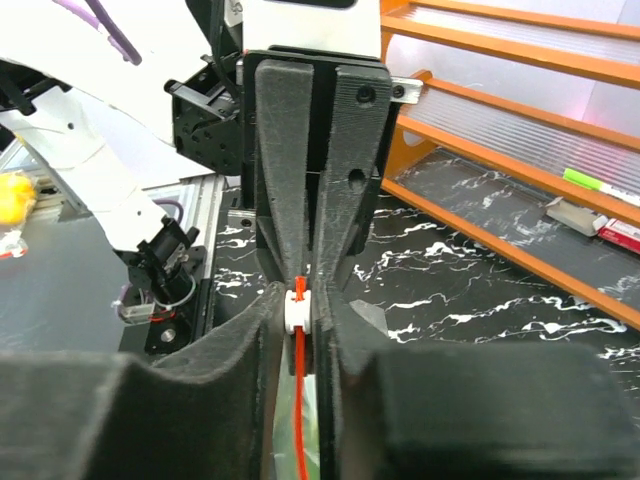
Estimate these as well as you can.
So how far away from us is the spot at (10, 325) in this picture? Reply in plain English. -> About 24.7 inches from the camera.
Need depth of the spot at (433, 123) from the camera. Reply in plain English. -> It's 22.9 inches away.
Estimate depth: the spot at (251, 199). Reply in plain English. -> 8.2 inches.
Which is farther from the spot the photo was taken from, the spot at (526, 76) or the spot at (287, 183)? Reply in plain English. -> I think the spot at (526, 76).
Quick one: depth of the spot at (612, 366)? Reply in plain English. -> I'd estimate 17.7 inches.
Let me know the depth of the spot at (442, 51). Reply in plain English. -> Around 25.9 inches.
